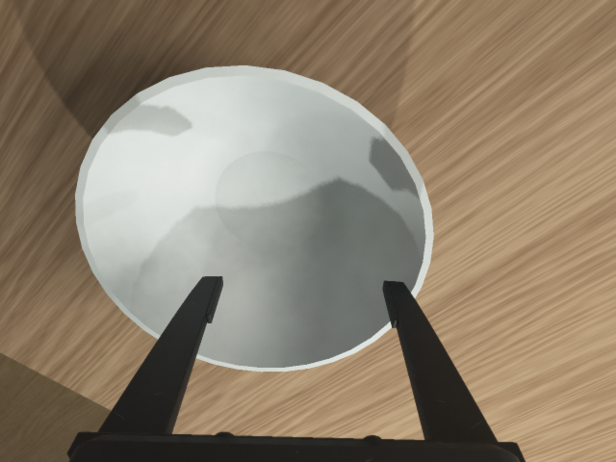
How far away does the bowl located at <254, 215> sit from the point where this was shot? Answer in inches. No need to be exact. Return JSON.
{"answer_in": 8}

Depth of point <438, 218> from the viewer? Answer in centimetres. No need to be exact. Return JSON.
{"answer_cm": 20}

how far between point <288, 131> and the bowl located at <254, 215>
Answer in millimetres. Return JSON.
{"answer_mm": 50}

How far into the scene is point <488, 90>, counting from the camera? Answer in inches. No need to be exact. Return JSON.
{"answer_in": 7}

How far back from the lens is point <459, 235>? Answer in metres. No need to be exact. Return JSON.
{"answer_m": 0.20}

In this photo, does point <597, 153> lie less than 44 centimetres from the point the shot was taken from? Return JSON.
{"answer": true}

